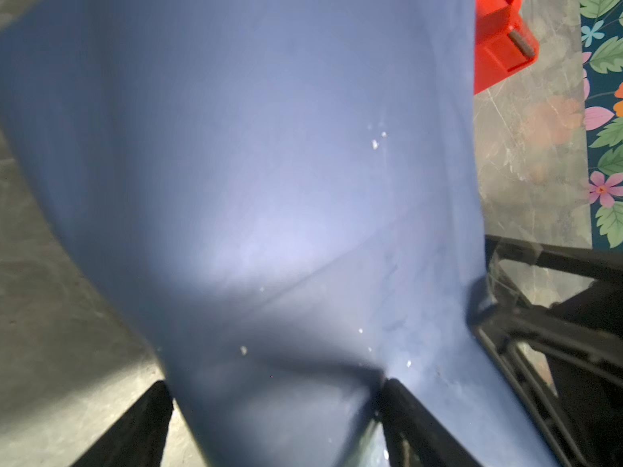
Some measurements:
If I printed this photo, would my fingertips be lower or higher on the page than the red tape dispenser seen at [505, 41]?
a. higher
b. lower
b.
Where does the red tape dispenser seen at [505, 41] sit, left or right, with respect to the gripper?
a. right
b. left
a.
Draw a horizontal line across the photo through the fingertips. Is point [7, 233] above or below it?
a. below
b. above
b.
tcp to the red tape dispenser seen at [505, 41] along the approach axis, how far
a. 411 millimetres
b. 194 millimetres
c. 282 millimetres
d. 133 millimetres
d.
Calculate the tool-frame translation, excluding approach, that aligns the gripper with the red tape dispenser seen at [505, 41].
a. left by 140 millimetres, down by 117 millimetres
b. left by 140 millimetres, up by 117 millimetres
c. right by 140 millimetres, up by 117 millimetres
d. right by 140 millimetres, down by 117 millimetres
c.
